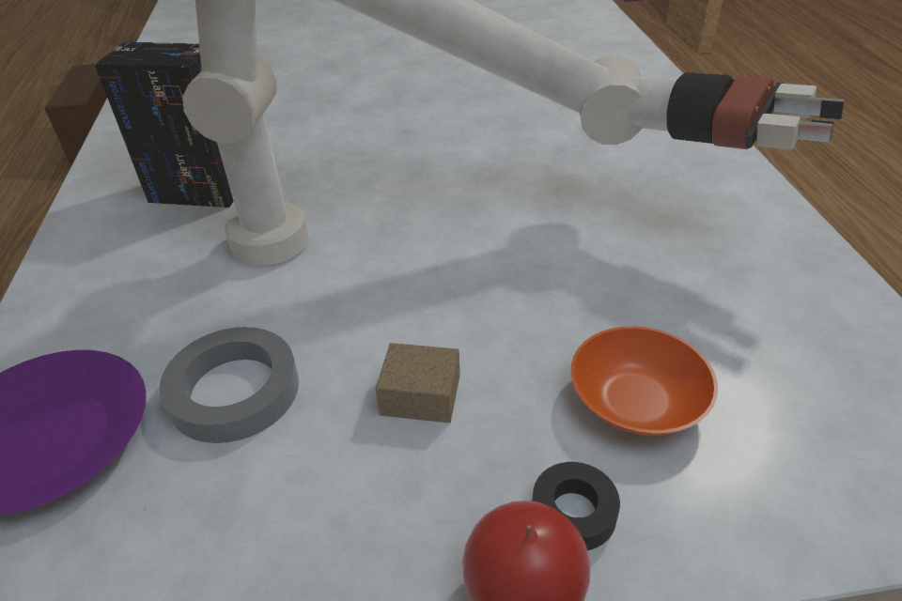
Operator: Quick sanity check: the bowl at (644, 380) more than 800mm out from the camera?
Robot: No
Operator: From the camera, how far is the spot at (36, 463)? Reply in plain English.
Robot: The spot at (36, 463) appears at a camera distance of 555mm.
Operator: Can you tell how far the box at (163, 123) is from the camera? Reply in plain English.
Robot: From the viewpoint of this photo, the box at (163, 123) is 767mm away.
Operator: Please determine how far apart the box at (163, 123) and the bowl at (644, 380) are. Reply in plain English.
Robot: The direct distance between the box at (163, 123) and the bowl at (644, 380) works out to 582mm.
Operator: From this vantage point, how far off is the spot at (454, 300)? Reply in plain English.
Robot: The estimated depth of the spot at (454, 300) from the camera is 694mm.
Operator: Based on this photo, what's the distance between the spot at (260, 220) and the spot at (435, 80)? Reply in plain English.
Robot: Straight-line distance, the spot at (260, 220) to the spot at (435, 80): 483mm.
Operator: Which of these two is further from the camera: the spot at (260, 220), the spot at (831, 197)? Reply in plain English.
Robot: Checking the spot at (260, 220) against the spot at (831, 197), the farther from the camera turns out to be the spot at (831, 197).
